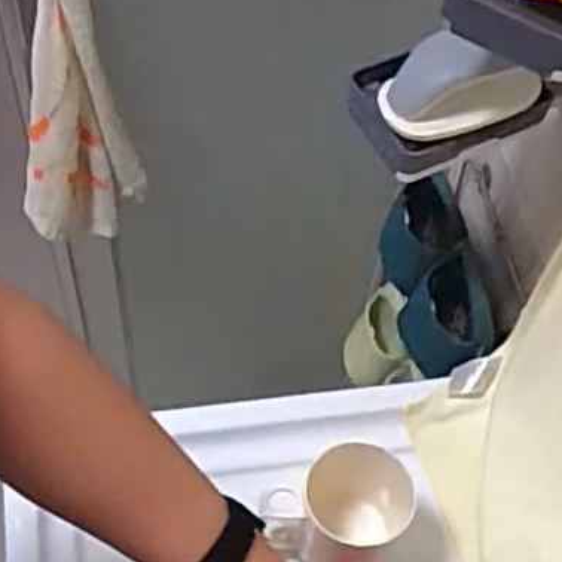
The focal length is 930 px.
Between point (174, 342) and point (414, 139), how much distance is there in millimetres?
617

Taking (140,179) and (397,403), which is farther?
(140,179)

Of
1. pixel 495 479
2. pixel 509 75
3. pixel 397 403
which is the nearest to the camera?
pixel 509 75

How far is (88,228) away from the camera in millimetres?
960

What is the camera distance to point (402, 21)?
0.969 metres

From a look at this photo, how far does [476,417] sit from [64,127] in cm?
44.9

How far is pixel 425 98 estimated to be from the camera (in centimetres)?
62.9

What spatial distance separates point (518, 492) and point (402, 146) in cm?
27.3

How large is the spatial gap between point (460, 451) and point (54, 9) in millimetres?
498

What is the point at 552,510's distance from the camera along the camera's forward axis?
0.680m

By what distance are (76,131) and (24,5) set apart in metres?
0.115

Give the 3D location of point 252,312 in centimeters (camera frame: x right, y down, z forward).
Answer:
(-3.6, 4.1, 116.7)

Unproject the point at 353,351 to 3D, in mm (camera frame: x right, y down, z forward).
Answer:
(87, 87, 1128)

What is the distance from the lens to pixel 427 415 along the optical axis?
2.520 ft

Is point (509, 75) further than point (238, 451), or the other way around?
point (238, 451)

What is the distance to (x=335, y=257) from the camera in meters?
1.116

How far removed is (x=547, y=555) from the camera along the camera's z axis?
67.9cm

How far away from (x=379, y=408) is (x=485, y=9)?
353 millimetres

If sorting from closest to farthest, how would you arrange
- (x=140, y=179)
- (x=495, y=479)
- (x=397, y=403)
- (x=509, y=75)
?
1. (x=509, y=75)
2. (x=495, y=479)
3. (x=397, y=403)
4. (x=140, y=179)

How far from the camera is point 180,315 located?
118.2cm

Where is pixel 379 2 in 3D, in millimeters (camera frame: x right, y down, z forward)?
(99, -277, 976)

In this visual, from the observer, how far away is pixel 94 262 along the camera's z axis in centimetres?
99.5
